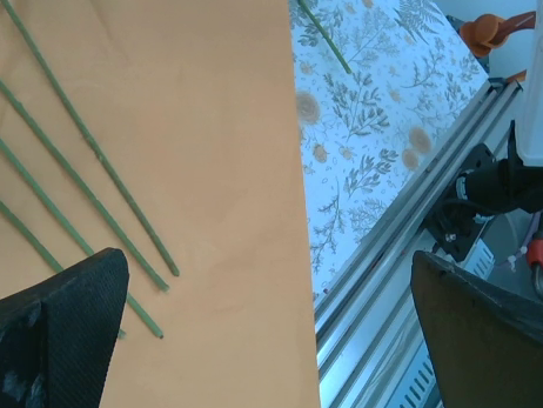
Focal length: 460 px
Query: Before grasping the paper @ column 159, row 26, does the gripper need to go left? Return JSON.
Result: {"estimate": true}
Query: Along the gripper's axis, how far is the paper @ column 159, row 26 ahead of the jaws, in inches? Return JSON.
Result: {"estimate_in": 13.0}
